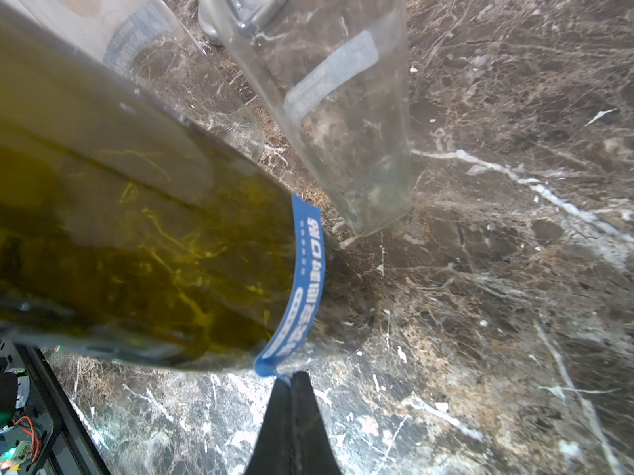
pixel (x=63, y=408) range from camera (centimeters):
29.4
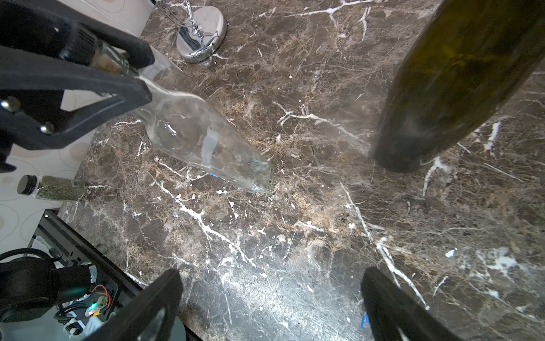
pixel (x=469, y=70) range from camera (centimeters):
10.8
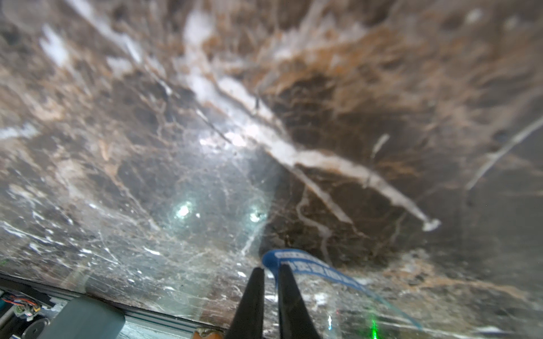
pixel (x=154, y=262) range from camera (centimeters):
12.8
